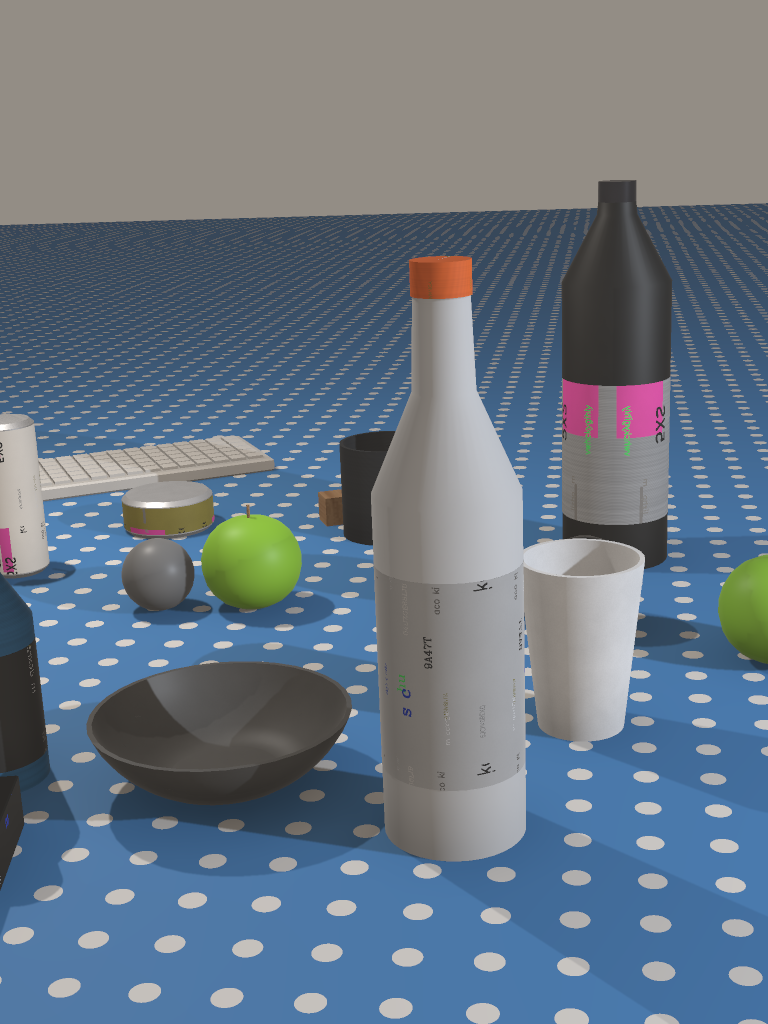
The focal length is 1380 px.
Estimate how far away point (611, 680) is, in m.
0.82
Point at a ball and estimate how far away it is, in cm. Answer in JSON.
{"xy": [158, 574], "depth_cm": 105.7}
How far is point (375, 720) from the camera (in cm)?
87.5
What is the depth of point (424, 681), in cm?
68.2
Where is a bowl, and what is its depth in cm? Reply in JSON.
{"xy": [220, 729], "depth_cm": 85.1}
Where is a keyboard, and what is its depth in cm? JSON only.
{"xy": [149, 466], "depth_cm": 147.6}
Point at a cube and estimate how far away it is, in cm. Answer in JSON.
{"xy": [330, 507], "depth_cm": 129.0}
